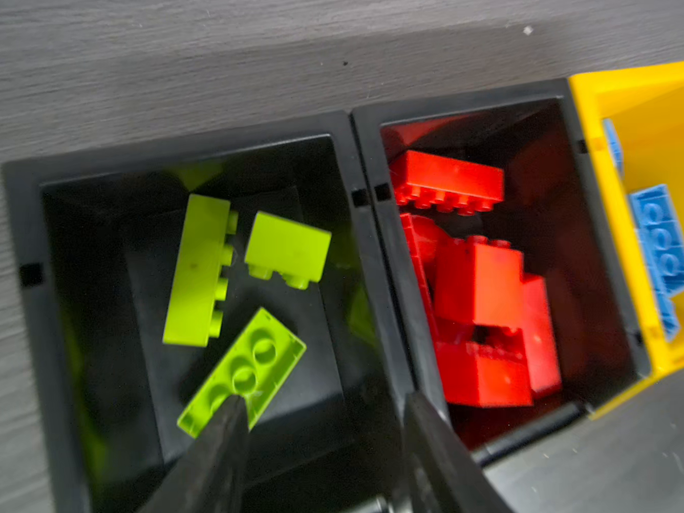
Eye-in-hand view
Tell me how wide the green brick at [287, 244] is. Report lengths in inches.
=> ~0.8in.
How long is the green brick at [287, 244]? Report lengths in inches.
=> ~1.2in.
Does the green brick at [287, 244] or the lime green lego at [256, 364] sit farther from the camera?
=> The lime green lego.
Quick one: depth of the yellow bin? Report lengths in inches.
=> ~8.8in.
